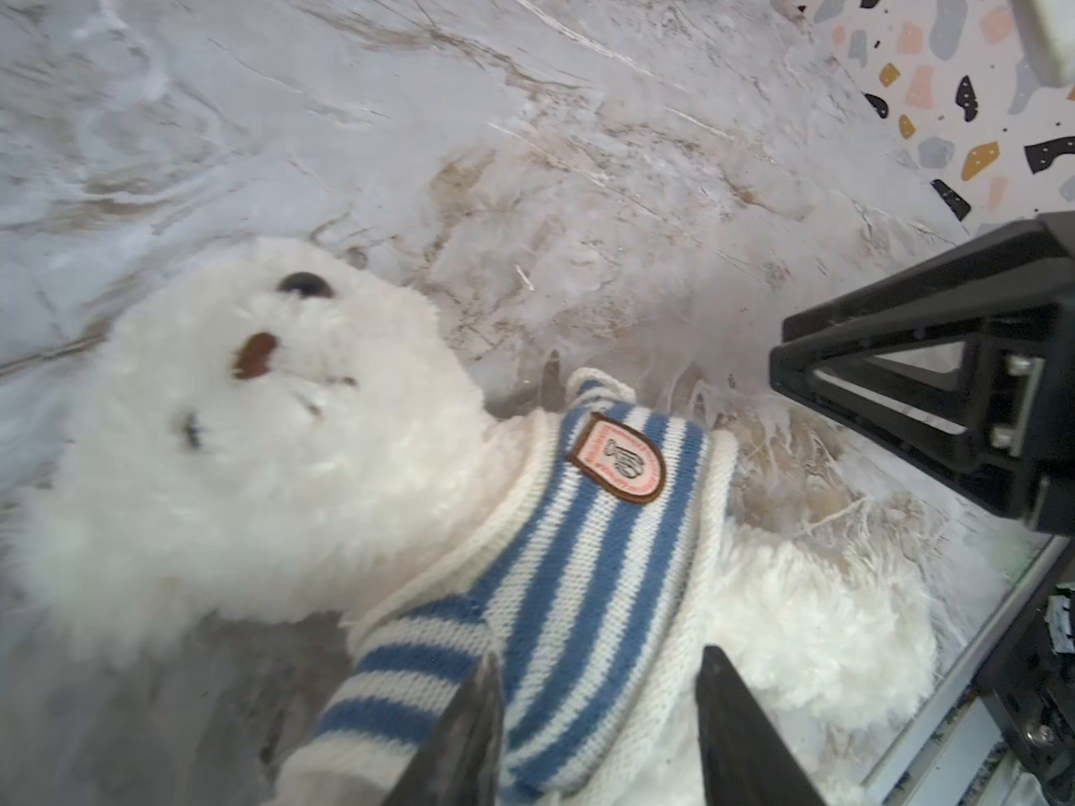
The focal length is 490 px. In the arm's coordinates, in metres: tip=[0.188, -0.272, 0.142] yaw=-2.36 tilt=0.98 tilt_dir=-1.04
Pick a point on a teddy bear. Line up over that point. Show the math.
Teddy bear: at (293, 471)
Spot straight below the gripper: (530, 682)
Offset right in the picture ~ -0.069 m
Offset up in the picture ~ 0.047 m
Picture right, in the arm's axes = (cos(yaw), sin(yaw)) = (cos(-2.36), sin(-2.36)) = (-0.710, -0.704)
Picture up, in the arm's axes = (-sin(yaw), cos(yaw)) = (0.704, -0.710)
Move = offset right * picture right + offset up * picture up = -0.069 * (-0.710, -0.704) + 0.047 * (0.704, -0.710) = (0.082, 0.015) m
New position = tip + move = (0.188, -0.272) + (0.082, 0.015) = (0.270, -0.257) m
Length of the move = sqrt(0.082**2 + 0.015**2) = 0.083 m
Lined up before moving (within 0.02 m)? 0.083 >= 0.02, so no
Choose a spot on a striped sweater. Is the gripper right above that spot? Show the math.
Striped sweater: at (567, 585)
Spot straight below the gripper: (530, 682)
Offset right in the picture ~ 0.009 m
Offset up in the picture ~ 0.025 m
Picture right, in the arm's axes = (cos(yaw), sin(yaw)) = (cos(-2.36), sin(-2.36)) = (-0.710, -0.704)
Picture up, in the arm's axes = (-sin(yaw), cos(yaw)) = (0.704, -0.710)
Move = offset right * picture right + offset up * picture up = 0.009 * (-0.710, -0.704) + 0.025 * (0.704, -0.710) = (0.011, -0.024) m
New position = tip + move = (0.188, -0.272) + (0.011, -0.024) = (0.199, -0.296) m
Length of the move = sqrt(0.011**2 + (-0.024)**2) = 0.026 m
Lined up (within 0.02 m)? 0.026 >= 0.02, so no
